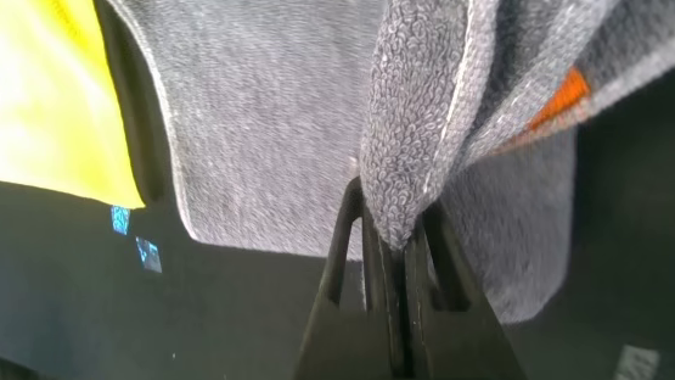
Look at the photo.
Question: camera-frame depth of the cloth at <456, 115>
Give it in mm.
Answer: Its depth is about 94 millimeters.

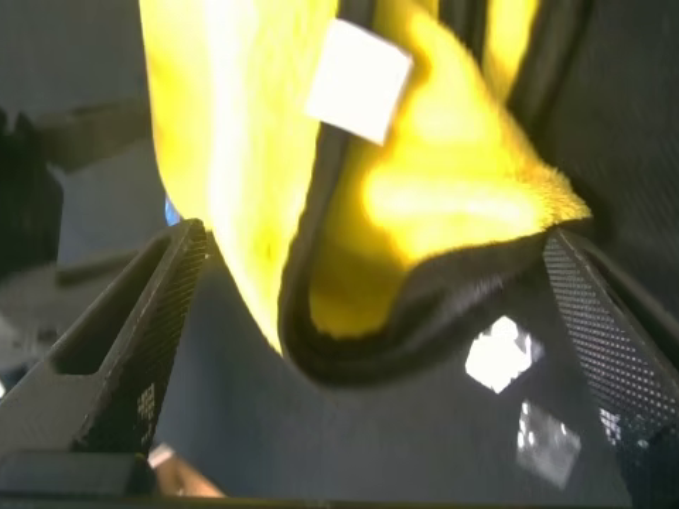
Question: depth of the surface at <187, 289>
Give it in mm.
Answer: Its depth is about 112 millimeters.

